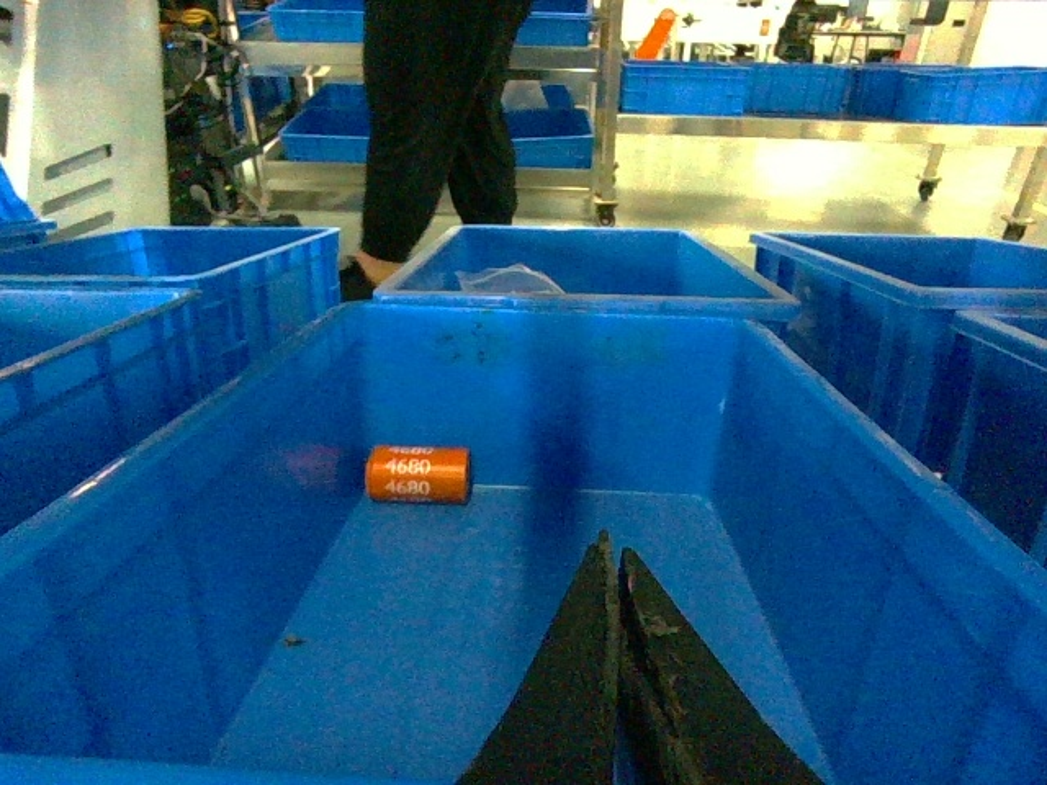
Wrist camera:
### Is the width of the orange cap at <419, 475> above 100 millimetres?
Nope.

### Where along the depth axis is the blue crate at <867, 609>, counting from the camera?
Around 282 millimetres.

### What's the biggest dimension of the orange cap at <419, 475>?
Around 79 millimetres.

